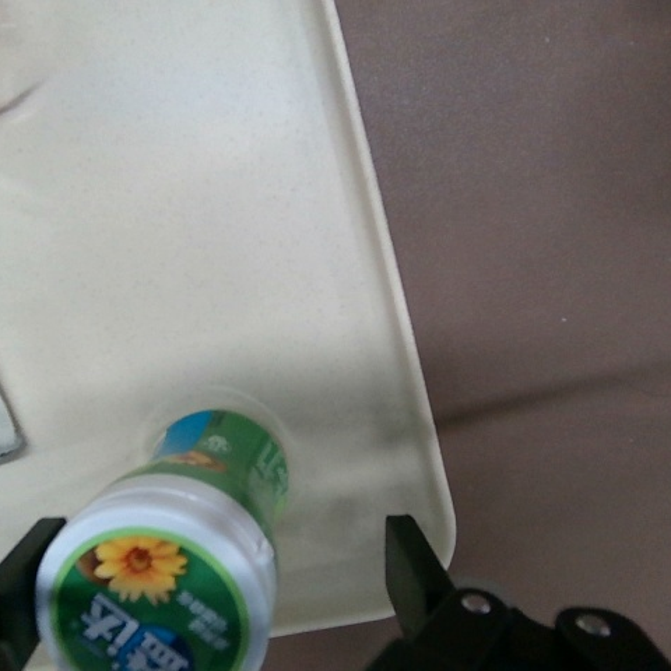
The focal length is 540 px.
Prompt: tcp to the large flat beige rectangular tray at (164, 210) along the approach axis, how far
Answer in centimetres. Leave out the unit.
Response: 4.5

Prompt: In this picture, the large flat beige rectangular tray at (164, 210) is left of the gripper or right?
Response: left

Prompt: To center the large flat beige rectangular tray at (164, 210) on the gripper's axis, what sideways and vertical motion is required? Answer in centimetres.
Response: left by 2.6, up by 9.2

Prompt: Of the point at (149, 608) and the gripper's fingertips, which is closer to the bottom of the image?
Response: The point at (149, 608)

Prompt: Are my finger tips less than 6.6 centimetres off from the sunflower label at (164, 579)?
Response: Yes

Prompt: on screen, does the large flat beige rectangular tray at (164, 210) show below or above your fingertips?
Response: Above

